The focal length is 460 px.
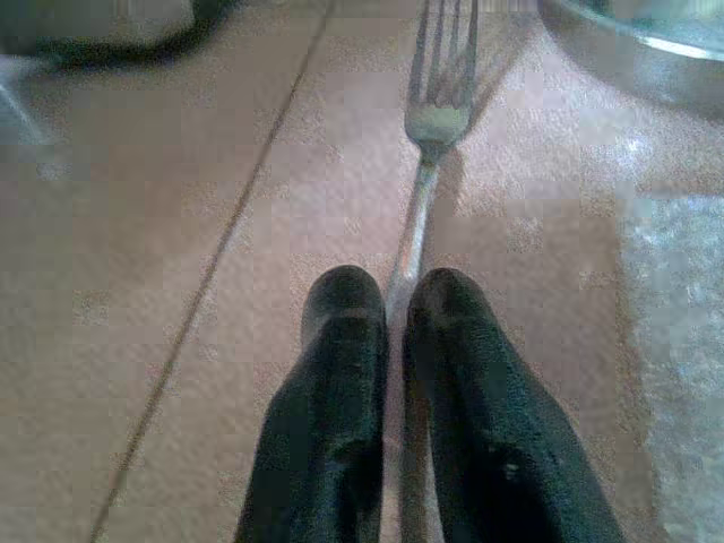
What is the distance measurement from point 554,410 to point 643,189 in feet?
0.299

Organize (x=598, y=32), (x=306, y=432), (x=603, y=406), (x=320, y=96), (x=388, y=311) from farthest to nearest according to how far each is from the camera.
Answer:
(x=320, y=96) > (x=598, y=32) > (x=388, y=311) > (x=603, y=406) > (x=306, y=432)

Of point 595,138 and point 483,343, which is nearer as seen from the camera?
point 483,343

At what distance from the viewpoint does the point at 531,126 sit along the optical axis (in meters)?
0.149

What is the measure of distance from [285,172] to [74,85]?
0.121 meters

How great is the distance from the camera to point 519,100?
15.8 centimetres

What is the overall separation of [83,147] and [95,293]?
0.074m

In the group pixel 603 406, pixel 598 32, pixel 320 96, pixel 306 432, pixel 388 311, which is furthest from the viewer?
pixel 320 96

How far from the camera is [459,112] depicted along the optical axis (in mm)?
156

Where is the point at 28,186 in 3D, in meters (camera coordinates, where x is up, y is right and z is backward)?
(0.031, -0.119, -0.159)

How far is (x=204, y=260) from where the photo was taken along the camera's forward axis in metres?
0.131

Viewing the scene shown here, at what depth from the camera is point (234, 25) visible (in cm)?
21.4

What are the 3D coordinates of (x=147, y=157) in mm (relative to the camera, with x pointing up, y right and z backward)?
(41, -78, -162)

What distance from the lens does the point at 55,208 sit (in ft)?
0.497

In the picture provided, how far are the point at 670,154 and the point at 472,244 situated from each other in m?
0.070

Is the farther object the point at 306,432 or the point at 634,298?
the point at 634,298

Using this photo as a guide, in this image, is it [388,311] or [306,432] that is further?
[388,311]

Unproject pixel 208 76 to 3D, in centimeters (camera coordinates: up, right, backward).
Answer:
(8.3, -6.6, -19.1)

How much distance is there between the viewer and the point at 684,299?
0.096 m

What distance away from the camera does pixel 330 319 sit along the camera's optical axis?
7.8 centimetres

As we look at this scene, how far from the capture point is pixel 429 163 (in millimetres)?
143
